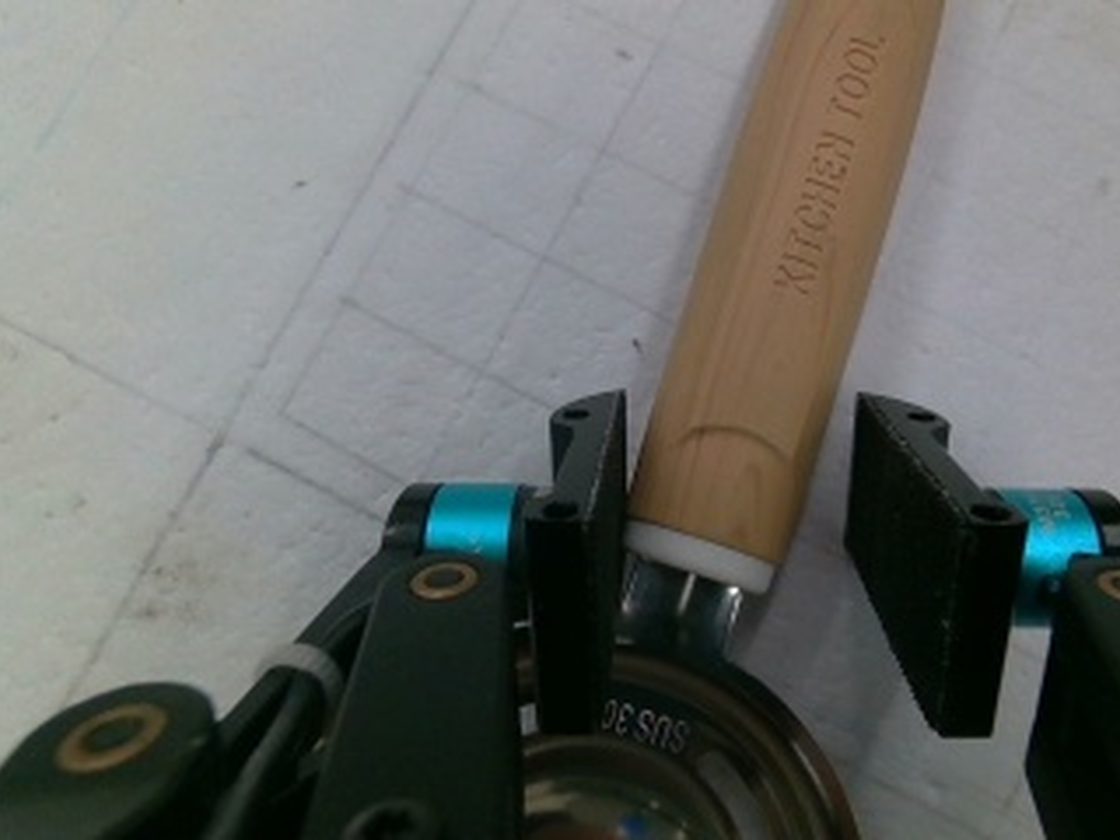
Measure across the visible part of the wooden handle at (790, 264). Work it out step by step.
Physical size ≈ 2.2 cm
Edges: (708, 239), (865, 287)
Apparent size = √((865 − 708)² + (287 − 239)²) = 164 px
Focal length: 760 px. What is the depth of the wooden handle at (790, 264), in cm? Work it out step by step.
Depth = focal length × physical size / apparent size = 760 × 2.2 / 164 = 10.2 cm
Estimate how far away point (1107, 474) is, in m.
0.111
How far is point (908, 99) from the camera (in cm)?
10.6
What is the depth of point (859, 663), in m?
0.108
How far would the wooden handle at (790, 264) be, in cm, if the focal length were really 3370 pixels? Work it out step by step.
Depth = focal length × physical size / apparent size = 3370 × 2.2 / 164 = 45.2 cm
